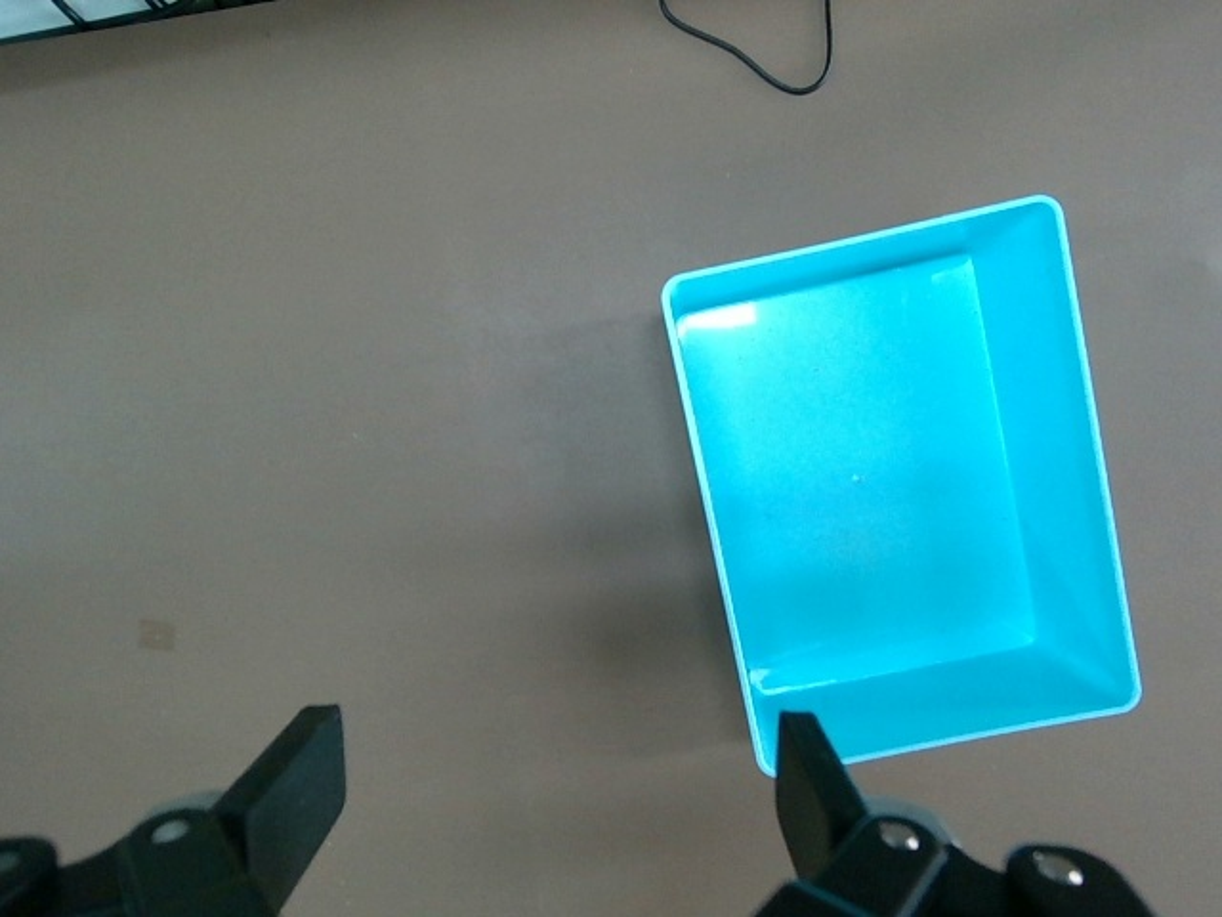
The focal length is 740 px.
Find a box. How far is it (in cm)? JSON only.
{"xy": [877, 478], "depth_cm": 54.3}
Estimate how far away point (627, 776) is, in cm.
57.0
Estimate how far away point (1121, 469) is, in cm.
53.9
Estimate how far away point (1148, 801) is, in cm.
55.4
